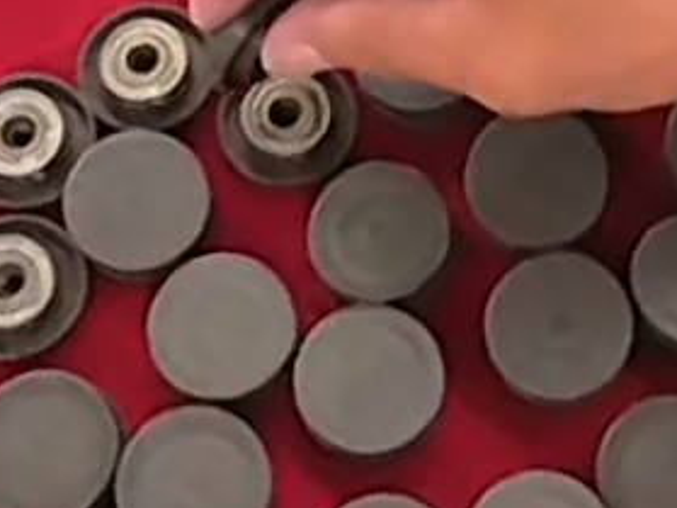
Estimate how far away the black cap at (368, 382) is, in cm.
34.5
